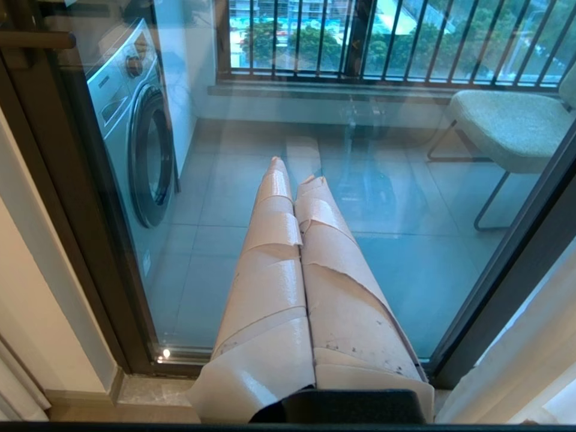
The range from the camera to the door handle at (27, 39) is 0.458 metres.
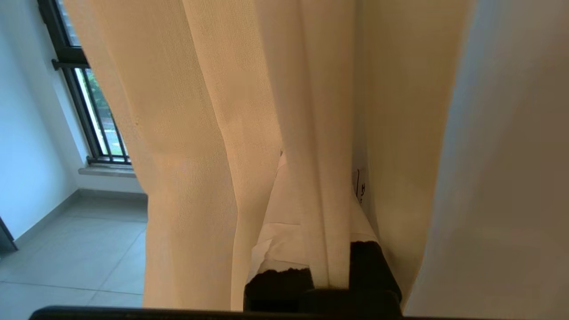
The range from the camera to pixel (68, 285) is 1.713 metres.
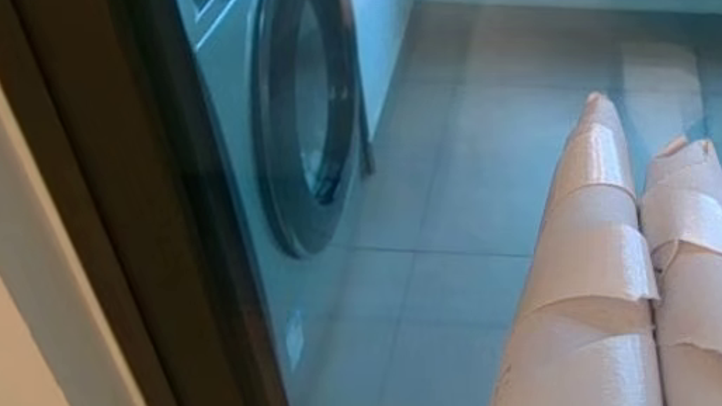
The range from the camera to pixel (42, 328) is 0.750 metres.
